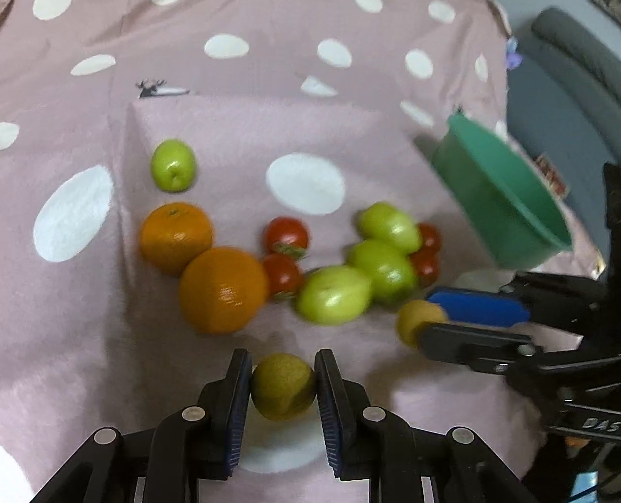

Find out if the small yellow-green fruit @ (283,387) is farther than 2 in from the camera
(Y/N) Y
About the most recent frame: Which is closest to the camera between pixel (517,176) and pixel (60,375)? pixel (60,375)
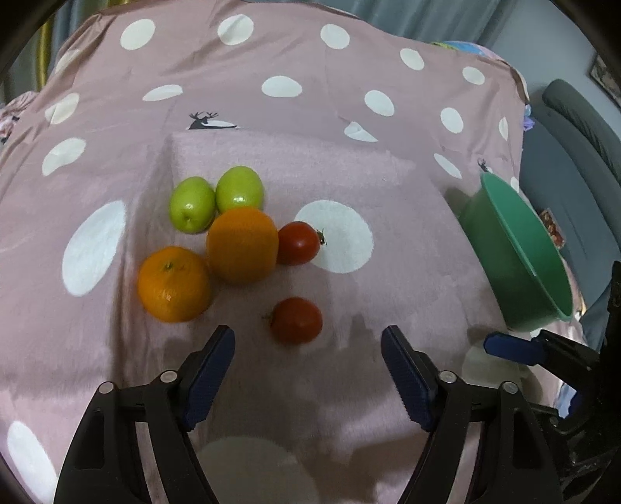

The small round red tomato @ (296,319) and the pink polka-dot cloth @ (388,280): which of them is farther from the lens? pink polka-dot cloth
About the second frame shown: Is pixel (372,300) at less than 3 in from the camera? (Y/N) N
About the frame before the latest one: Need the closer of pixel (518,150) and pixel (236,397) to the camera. pixel (236,397)
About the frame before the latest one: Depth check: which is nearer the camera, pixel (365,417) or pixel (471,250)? pixel (365,417)
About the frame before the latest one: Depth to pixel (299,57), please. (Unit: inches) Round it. 16
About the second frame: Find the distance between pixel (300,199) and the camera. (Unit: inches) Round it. 8
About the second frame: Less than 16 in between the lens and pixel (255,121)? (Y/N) Y
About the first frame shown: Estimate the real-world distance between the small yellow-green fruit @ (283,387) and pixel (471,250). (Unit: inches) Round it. 8
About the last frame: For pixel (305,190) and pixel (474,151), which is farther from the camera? pixel (474,151)
